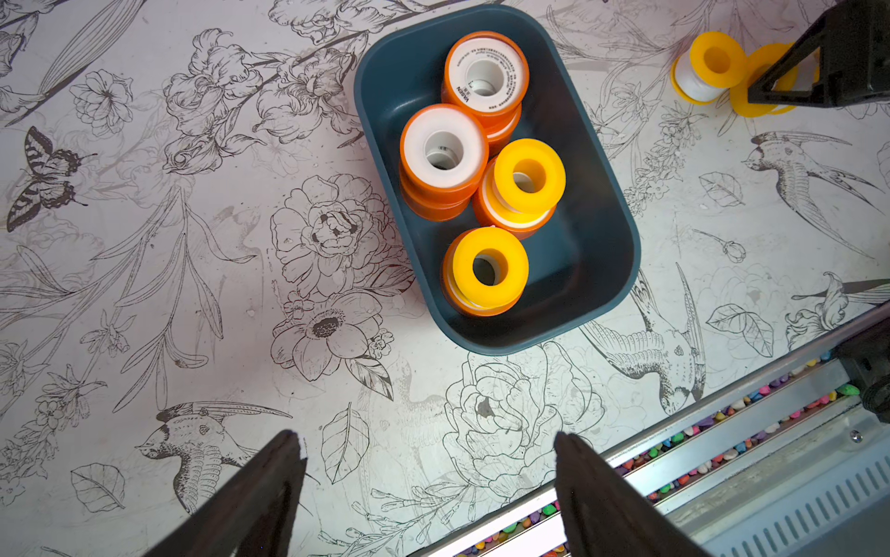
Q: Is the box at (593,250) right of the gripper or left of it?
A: Right, that's it.
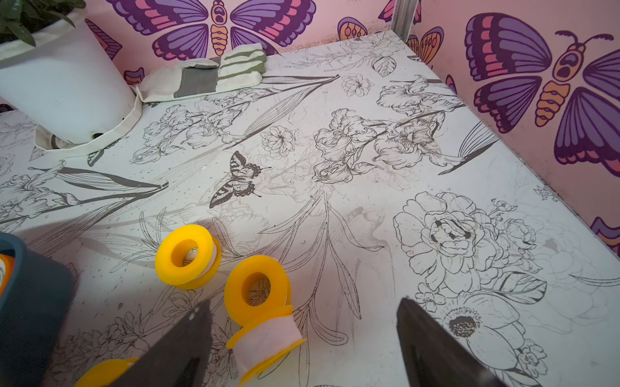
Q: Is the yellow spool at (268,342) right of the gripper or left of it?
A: Left, that's it.
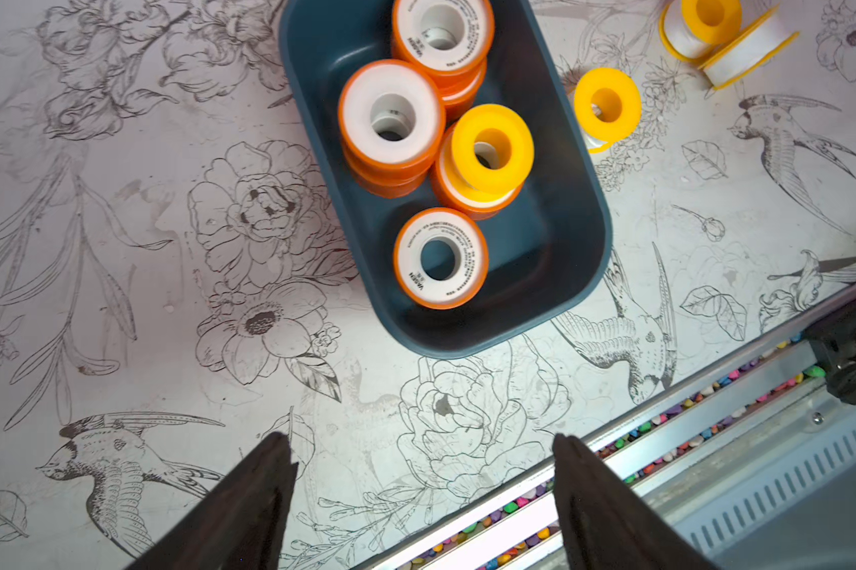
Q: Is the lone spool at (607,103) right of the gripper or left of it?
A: Right, that's it.
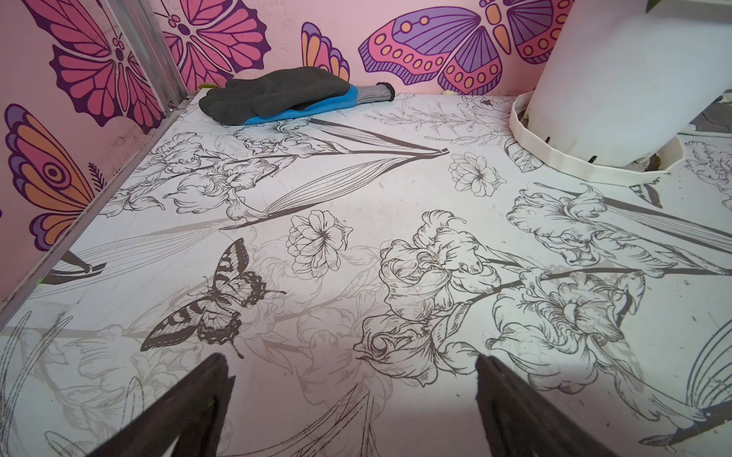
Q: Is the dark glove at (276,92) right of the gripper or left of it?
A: Left, that's it.
